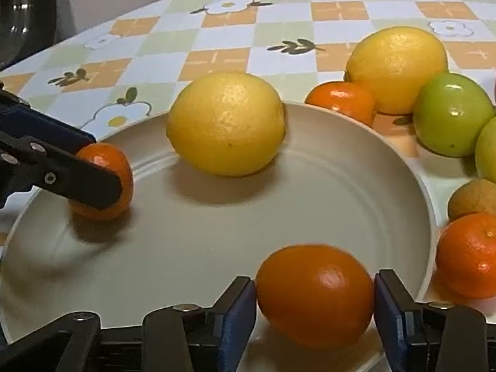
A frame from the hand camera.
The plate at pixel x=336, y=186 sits 0.246 meters from the camera.
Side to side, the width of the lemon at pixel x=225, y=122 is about 0.061 meters.
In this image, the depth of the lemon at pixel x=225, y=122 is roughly 0.226 meters.
